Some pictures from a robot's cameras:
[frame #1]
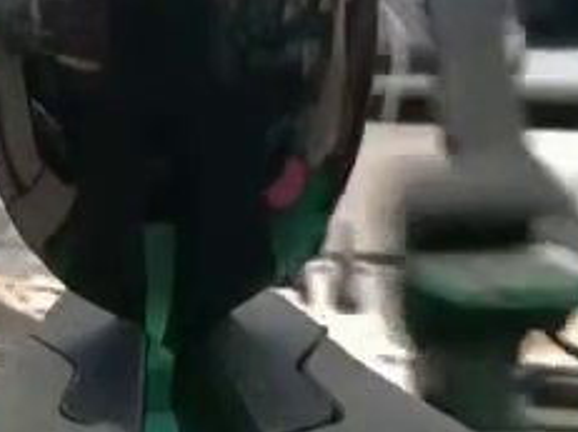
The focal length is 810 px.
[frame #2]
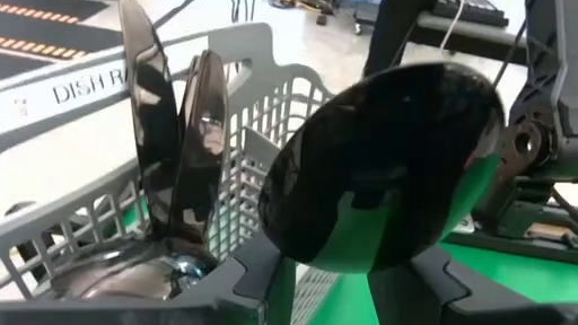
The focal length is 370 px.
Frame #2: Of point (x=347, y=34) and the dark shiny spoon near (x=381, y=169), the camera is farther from point (x=347, y=34).
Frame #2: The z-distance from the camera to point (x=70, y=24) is 2579 millimeters.
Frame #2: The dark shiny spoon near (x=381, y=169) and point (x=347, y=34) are 3239 millimeters apart.
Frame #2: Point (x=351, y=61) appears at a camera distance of 2670 millimeters.
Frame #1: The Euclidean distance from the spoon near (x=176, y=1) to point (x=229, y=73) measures 8 millimeters.
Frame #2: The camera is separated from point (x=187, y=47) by 180 millimeters.
